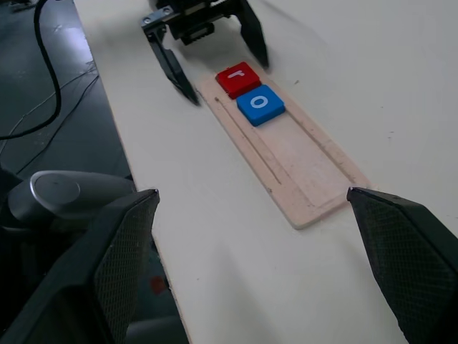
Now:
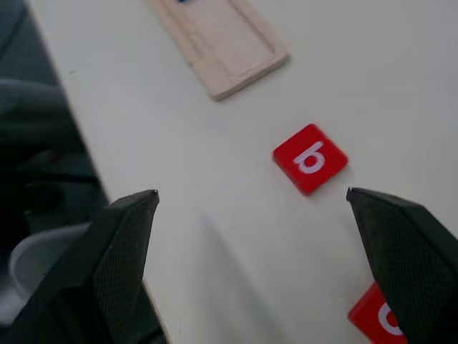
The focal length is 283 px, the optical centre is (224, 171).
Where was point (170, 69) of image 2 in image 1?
[250, 194]
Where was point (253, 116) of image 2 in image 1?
[338, 251]
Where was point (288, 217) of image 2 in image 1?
out of view
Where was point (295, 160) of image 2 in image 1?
hidden
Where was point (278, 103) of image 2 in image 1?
hidden
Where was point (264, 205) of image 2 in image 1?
out of view
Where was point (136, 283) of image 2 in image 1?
on the gripper
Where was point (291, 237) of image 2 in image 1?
out of view
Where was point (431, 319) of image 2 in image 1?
on the gripper
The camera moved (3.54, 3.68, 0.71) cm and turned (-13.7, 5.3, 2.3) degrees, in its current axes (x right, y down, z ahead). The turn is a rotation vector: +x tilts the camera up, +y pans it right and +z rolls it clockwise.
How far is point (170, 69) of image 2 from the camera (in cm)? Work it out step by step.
Match in image 1: (250, 194)
Lens distortion: small
Corrected for the turn = (250, 194) rotated by (13.7, -5.3, -2.3) degrees = (223, 125)
Disparity in y = 125 − 69 = 56 px
Pixels from centre = 125 − 171 = -46 px
Depth = (focal length × move down − pixels from centre × move ahead) ÷ disparity = (283 × 3.68 − (-46) × 0.71) ÷ 56 = (1041.44 − (-32.66)) ÷ 56 = 1074.1 ÷ 56 = 19.2 cm
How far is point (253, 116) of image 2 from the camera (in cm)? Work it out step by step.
Match in image 1: (338, 251)
Lens distortion: small
Corrected for the turn = (338, 251) rotated by (13.7, -5.3, -2.3) degrees = (307, 176)
Disparity in y = 176 − 116 = 60 px
Pixels from centre = 176 − 171 = 5 px
Depth = (focal length × move down − pixels from centre × move ahead) ÷ disparity = (283 × 3.68 − 5 × 0.71) ÷ 60 = (1041.44 − 3.55) ÷ 60 = 1037.89 ÷ 60 = 17.3 cm
